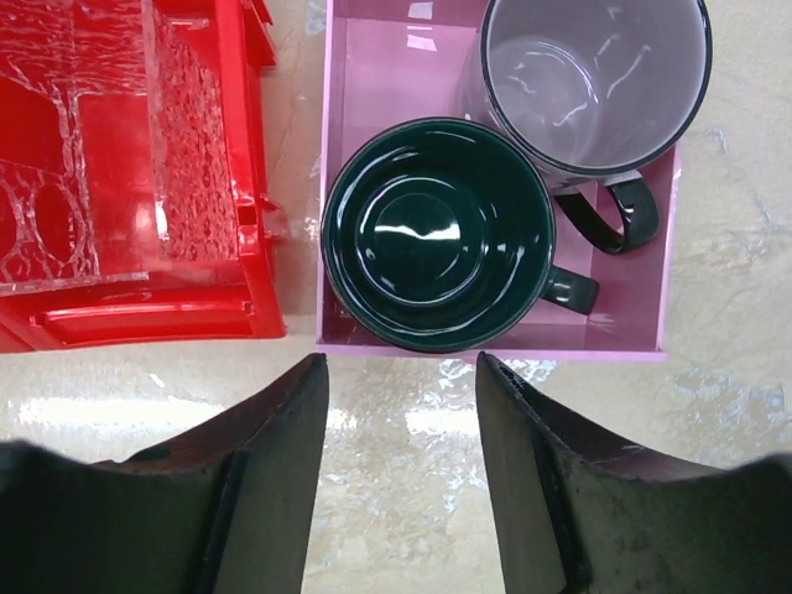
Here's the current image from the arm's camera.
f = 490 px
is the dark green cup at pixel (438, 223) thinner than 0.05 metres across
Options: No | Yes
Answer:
No
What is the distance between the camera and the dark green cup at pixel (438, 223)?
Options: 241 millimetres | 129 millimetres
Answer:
241 millimetres
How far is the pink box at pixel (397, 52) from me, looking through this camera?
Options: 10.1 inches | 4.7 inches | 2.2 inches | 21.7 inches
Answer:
10.1 inches
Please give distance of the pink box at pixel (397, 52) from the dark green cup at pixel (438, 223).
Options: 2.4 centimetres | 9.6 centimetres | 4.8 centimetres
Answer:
9.6 centimetres
